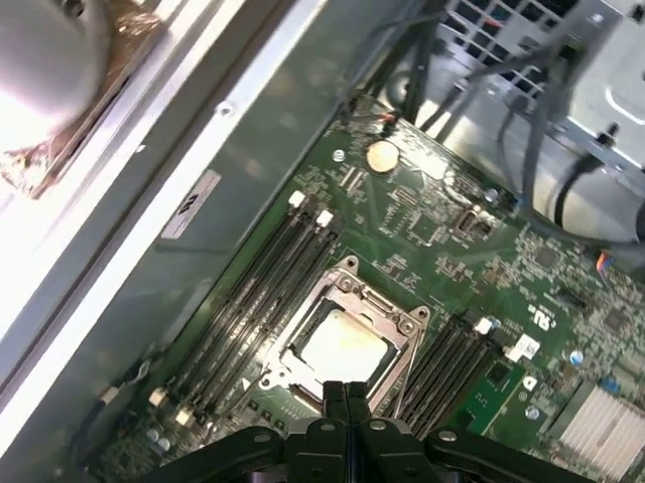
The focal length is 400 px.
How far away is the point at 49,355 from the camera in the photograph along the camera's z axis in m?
0.109

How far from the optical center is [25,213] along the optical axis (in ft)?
0.939

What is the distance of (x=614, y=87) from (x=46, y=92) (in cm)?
31.7

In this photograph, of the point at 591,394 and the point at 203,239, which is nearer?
the point at 203,239

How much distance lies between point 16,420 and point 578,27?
0.906ft

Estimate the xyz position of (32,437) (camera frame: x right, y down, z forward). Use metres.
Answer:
(-0.113, 0.075, 0.156)

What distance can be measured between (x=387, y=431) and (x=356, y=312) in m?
0.138

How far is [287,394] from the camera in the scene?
0.830ft

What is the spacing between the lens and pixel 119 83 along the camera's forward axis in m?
0.282

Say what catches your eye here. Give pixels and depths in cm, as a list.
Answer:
- green circuit board (443,236): 25.5 cm
- cpu cover (383,300): 25.0 cm

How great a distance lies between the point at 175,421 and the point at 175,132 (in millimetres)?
211

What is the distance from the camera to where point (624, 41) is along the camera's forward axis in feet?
0.573

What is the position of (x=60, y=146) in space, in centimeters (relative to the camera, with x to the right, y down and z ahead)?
(-18.2, -7.0, 27.7)

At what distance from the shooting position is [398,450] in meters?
0.099

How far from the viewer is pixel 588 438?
24.0cm

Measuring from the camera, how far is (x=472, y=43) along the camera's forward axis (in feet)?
0.829

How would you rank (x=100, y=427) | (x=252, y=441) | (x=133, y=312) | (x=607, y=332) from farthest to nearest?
(x=607, y=332) > (x=100, y=427) > (x=133, y=312) > (x=252, y=441)

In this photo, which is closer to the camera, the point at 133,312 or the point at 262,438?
the point at 262,438
